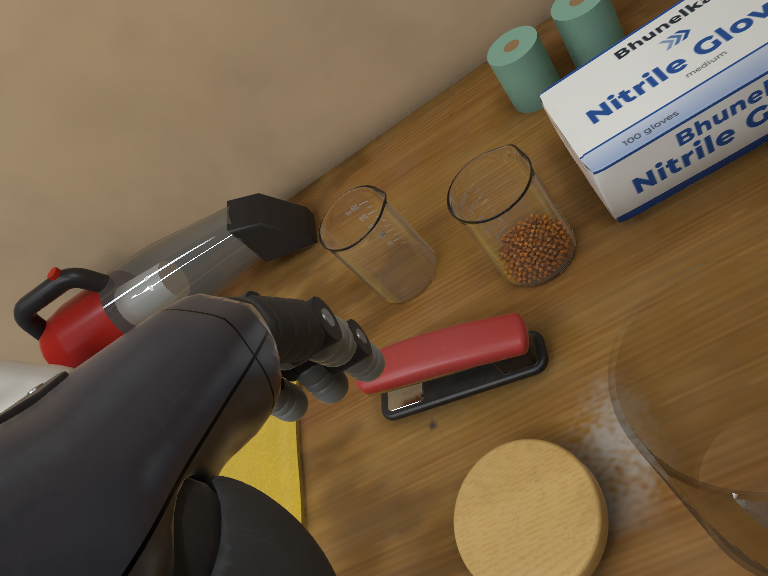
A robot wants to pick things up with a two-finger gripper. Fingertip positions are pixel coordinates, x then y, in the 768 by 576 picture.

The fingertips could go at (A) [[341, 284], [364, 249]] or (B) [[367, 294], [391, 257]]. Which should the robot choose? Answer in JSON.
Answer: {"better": "A", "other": "finger_hits_object"}

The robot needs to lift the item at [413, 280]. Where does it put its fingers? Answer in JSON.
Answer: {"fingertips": [[351, 282], [414, 211]]}

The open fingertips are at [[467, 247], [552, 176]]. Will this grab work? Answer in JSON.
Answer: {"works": true}

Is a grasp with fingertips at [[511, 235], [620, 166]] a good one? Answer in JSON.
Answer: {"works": false, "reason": "finger_hits_object"}

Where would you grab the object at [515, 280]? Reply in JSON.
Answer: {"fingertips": [[457, 241], [553, 173]]}

